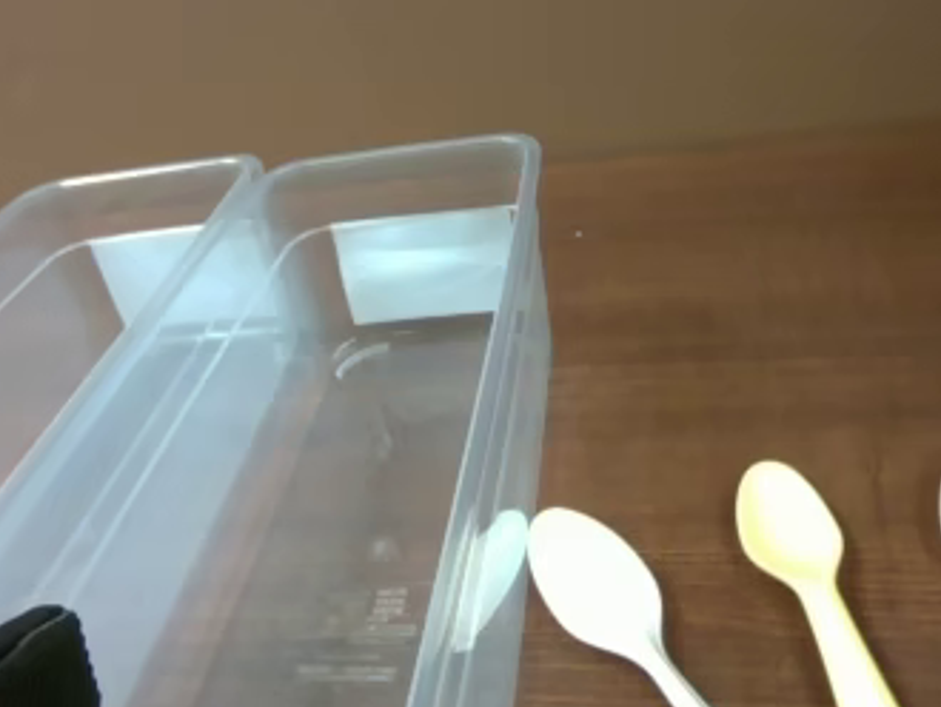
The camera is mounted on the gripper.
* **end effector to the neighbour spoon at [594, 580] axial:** 0.18 meters
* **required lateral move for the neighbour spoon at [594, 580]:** right
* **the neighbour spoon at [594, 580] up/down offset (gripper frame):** down 0.14 meters
